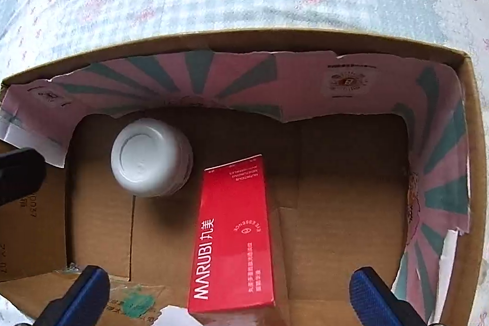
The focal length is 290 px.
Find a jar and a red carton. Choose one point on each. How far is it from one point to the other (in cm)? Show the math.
Jar: pixel (149, 156), depth ≈ 18.5 cm
Red carton: pixel (235, 237), depth ≈ 14.2 cm
Offset in the image plane ≈ 7.2 cm
Depth offset = 18.5 − 14.2 = 4.3 cm
Total distance = √(offset in the image plane² + depth offset²) = √(7.2² + 4.3²) = 8.4 cm
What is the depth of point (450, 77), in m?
0.10
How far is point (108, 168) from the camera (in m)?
0.24
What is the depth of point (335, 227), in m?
0.19
